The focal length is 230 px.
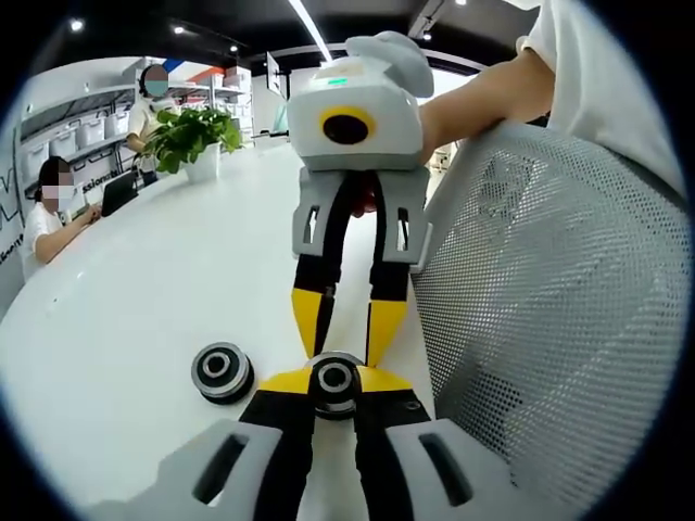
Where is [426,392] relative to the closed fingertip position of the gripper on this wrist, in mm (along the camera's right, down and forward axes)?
(51, 26, 12)

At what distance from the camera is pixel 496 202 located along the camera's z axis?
0.551 ft

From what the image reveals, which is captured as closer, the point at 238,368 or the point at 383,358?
the point at 238,368

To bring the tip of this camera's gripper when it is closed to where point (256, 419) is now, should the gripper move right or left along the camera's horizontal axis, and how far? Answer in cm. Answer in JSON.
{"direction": "left", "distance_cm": 3.4}

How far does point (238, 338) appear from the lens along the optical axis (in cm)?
16.4

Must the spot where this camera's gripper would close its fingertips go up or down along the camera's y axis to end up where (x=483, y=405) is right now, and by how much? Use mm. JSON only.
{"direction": "down", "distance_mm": 37}

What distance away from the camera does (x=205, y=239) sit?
0.30 metres

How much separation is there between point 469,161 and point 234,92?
4.74 m

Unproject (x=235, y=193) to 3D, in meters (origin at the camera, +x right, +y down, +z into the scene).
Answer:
(-0.260, -0.169, 0.488)

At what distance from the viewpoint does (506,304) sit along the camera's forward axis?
131 millimetres

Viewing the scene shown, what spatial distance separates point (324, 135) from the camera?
0.341 ft

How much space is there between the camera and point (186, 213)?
405 millimetres

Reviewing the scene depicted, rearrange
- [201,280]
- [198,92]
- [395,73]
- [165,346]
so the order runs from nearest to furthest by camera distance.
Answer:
[395,73]
[165,346]
[201,280]
[198,92]

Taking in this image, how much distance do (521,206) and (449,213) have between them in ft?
0.30

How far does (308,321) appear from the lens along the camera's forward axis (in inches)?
5.52

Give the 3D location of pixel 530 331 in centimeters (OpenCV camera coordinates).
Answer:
(12.0, 4.3, 10.6)

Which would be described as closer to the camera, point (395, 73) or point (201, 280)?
point (395, 73)

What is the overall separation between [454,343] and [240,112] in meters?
4.87

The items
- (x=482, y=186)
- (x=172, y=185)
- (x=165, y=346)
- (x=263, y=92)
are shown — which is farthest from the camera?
(x=263, y=92)

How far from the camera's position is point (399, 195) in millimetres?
133

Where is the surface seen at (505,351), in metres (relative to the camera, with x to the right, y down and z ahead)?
(0.108, 0.058, 0.117)

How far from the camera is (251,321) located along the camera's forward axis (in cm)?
17.9

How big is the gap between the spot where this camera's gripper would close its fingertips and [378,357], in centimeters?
2.2

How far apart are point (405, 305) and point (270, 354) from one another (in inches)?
4.02

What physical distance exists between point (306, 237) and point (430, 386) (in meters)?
0.13

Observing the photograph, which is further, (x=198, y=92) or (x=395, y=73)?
(x=198, y=92)

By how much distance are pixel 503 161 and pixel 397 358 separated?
206 mm
